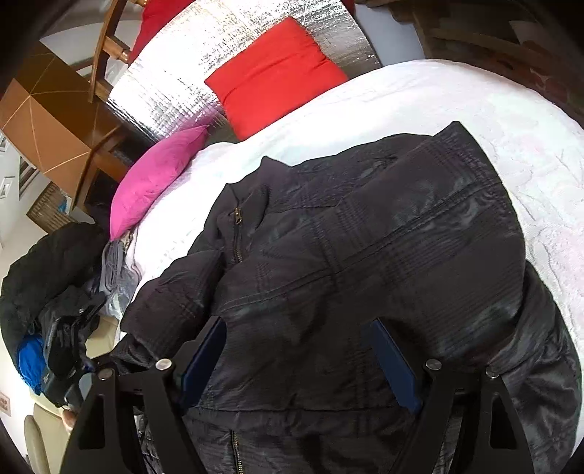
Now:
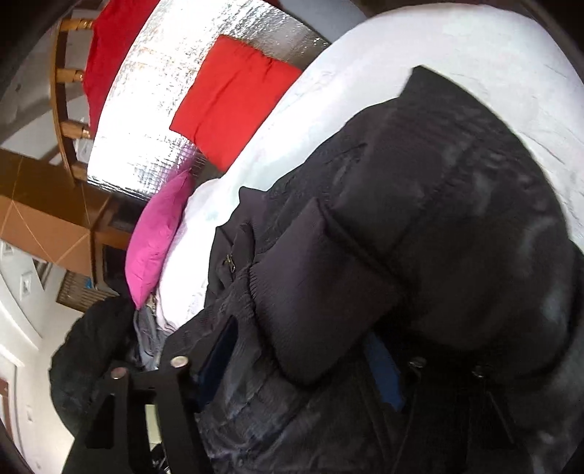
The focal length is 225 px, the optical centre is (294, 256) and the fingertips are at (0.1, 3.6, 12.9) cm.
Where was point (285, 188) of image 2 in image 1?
[314, 169]
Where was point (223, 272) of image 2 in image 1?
[226, 222]
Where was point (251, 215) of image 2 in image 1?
[270, 182]
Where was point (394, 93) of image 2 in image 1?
[431, 131]
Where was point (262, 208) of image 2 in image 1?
[285, 179]
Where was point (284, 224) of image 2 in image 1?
[307, 194]
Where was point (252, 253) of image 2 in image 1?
[262, 212]
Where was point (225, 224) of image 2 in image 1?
[236, 183]
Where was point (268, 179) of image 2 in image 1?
[292, 158]
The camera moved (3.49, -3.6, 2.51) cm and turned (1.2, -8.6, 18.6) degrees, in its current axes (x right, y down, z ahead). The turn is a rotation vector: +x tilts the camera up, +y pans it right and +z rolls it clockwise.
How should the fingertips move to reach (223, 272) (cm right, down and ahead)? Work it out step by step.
In image 1: (226, 222)
Lens distortion: small
Without the rotation = (226, 222) rotated by (-1.2, 8.6, -18.6) degrees = (255, 245)
Shift in x = 255 - 223 = 32 px
Pixels from centre = 255 - 294 = -39 px
Depth = (focal length × move right - pixels from centre × move ahead) / shift = (225 × 3.49 - (-39) × 2.51) / 32 = (785.25 - (-97.89)) / 32 = 883.14 / 32 = 27.6 cm
Right of the camera ≈ -9.1 cm
Down from the camera ≈ 2.1 cm
Offset = (right, down, depth) - fingertips = (-9.1, 2.1, 27.6) - (0.1, 3.6, 12.9) = (-9.2, -1.5, 14.7) cm
Between the fingers? no
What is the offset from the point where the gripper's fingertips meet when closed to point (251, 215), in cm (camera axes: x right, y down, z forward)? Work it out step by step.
In image 1: (270, 182)
Lens distortion: small
Without the rotation = (270, 182) rotated by (-1.2, 8.6, -18.6) degrees = (282, 194)
Shift in x = 282 - 251 = 31 px
Pixels from centre = 282 - 294 = -12 px
Depth = (focal length × move right - pixels from centre × move ahead) / shift = (225 × 3.49 - (-12) × 2.51) / 31 = (785.25 - (-30.12)) / 31 = 815.37 / 31 = 26.3 cm
Right of the camera ≈ -5.2 cm
Down from the camera ≈ -4.9 cm
Offset = (right, down, depth) - fingertips = (-5.2, -4.9, 26.3) - (0.1, 3.6, 12.9) = (-5.3, -8.5, 13.4) cm
Between the fingers? no
